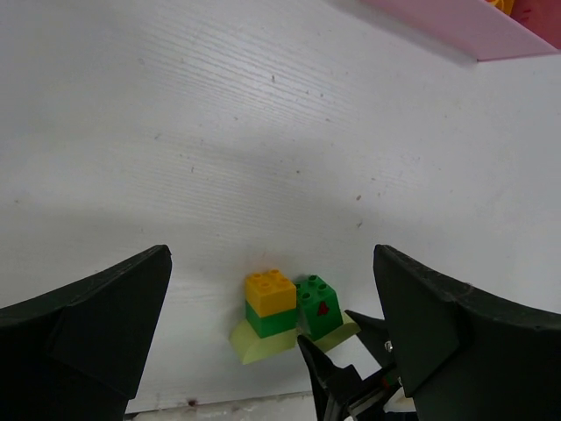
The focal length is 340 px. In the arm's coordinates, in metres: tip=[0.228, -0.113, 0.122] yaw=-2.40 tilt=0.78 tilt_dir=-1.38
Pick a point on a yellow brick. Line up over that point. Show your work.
Yellow brick: pixel (269, 291)
Going straight down, the gripper lands at: (202, 203)
Gap right in the image ~ 0.041 m
Gap up in the image ~ -0.070 m
Image right, in the arm's axes = (cos(yaw), sin(yaw)) = (cos(-2.40), sin(-2.40)) = (-0.737, -0.675)
Image up, in the arm's axes = (-sin(yaw), cos(yaw)) = (0.675, -0.737)
Move = gap right * image right + gap up * image up = 0.041 * (-0.737, -0.675) + (-0.070) * (0.675, -0.737) = (-0.077, 0.024) m
New position = tip + move = (0.228, -0.113) + (-0.077, 0.024) = (0.151, -0.089) m
Distance to move = sqrt((-0.077)**2 + 0.024**2) = 0.081 m
Lined up to begin with (within 0.02 m)? 0.081 >= 0.02, so no
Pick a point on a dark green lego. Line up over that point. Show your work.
Dark green lego: pixel (316, 297)
Going straight down, the gripper lands at: (202, 203)
Gap right in the image ~ 0.081 m
Gap up in the image ~ -0.083 m
Image right, in the arm's axes = (cos(yaw), sin(yaw)) = (cos(-2.40), sin(-2.40)) = (-0.737, -0.675)
Image up, in the arm's axes = (-sin(yaw), cos(yaw)) = (0.675, -0.737)
Move = gap right * image right + gap up * image up = 0.081 * (-0.737, -0.675) + (-0.083) * (0.675, -0.737) = (-0.116, 0.006) m
New position = tip + move = (0.228, -0.113) + (-0.116, 0.006) = (0.112, -0.107) m
Distance to move = sqrt((-0.116)**2 + 0.006**2) = 0.116 m
Lined up to begin with (within 0.02 m)? 0.116 >= 0.02, so no
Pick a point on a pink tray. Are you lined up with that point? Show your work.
Pink tray: pixel (472, 25)
Going straight down, the gripper lands at: (202, 203)
Gap right in the image ~ 0.208 m
Gap up in the image ~ 0.129 m
Image right, in the arm's axes = (cos(yaw), sin(yaw)) = (cos(-2.40), sin(-2.40)) = (-0.737, -0.675)
Image up, in the arm's axes = (-sin(yaw), cos(yaw)) = (0.675, -0.737)
Move = gap right * image right + gap up * image up = 0.208 * (-0.737, -0.675) + 0.129 * (0.675, -0.737) = (-0.066, -0.235) m
New position = tip + move = (0.228, -0.113) + (-0.066, -0.235) = (0.162, -0.348) m
Distance to move = sqrt((-0.066)**2 + (-0.235)**2) = 0.244 m
Lined up (within 0.02 m)? 0.244 >= 0.02, so no
